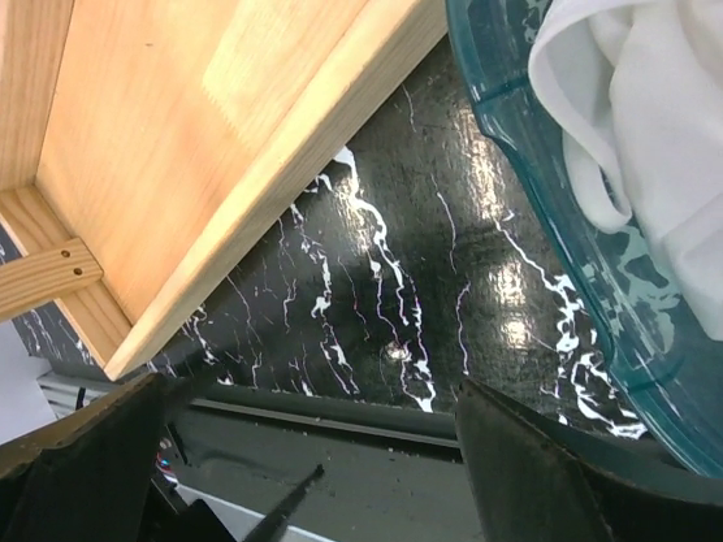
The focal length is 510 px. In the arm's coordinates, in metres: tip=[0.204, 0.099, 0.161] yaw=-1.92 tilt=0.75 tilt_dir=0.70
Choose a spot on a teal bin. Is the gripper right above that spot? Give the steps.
Teal bin: at (663, 363)
Going straight down, the gripper lands at: (500, 235)
Offset right in the image ≈ 0.081 m
Offset up in the image ≈ 0.003 m
Image right, in the arm's axes = (cos(yaw), sin(yaw)) = (cos(-1.92), sin(-1.92)) = (-0.342, -0.940)
Image up, in the arm's axes = (-sin(yaw), cos(yaw)) = (0.940, -0.342)
Move = offset right · image right + offset up · image up = 0.081 · (-0.342, -0.940) + 0.003 · (0.940, -0.342) = (-0.025, -0.077) m
Target = tip + move = (0.204, 0.099) + (-0.025, -0.077) = (0.179, 0.022) m
Length of the move = √((-0.025)² + (-0.077)²) = 0.081 m
Lined up (within 0.02 m)? 0.081 ≥ 0.02, so no
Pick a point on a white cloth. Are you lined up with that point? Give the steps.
White cloth: at (626, 72)
Going straight down, the gripper lands at: (500, 235)
Offset right in the image ≈ 0.049 m
Offset up in the image ≈ 0.079 m
Image right, in the arm's axes = (cos(yaw), sin(yaw)) = (cos(-1.92), sin(-1.92)) = (-0.342, -0.940)
Image up, in the arm's axes = (-sin(yaw), cos(yaw)) = (0.940, -0.342)
Move = offset right · image right + offset up · image up = 0.049 · (-0.342, -0.940) + 0.079 · (0.940, -0.342) = (0.058, -0.073) m
Target = tip + move = (0.204, 0.099) + (0.058, -0.073) = (0.262, 0.026) m
Length of the move = √(0.058² + (-0.073)²) = 0.093 m
Lined up (within 0.02 m)? 0.093 ≥ 0.02, so no
